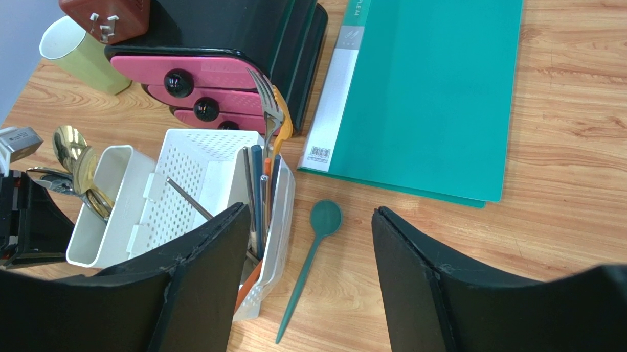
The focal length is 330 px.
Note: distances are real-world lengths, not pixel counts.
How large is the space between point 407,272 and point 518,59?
460mm

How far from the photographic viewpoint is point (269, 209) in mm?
272

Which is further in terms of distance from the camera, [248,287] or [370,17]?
[370,17]

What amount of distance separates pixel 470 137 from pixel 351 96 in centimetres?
16.0

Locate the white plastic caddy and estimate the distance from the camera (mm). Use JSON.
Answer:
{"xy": [206, 150], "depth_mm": 446}

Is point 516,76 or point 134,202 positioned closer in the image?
point 134,202

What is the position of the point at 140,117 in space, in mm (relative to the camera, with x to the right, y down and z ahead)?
(-289, -97, 544)

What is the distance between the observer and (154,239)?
1.248 feet

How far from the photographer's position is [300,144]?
0.463 metres

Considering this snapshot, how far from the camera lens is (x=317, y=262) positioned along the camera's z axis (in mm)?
405

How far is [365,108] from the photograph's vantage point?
44.0 cm

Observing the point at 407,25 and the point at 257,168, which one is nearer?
the point at 257,168

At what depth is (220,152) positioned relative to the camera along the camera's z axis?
441 mm

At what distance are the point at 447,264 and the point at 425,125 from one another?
0.359m

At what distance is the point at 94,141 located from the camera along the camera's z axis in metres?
0.549

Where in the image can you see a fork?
[268,104]

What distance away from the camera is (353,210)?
41.6 cm

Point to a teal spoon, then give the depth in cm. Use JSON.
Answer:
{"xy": [307, 265], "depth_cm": 40.3}

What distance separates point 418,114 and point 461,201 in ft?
0.393

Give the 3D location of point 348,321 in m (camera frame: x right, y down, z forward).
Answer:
(0.039, 0.166, 0.376)
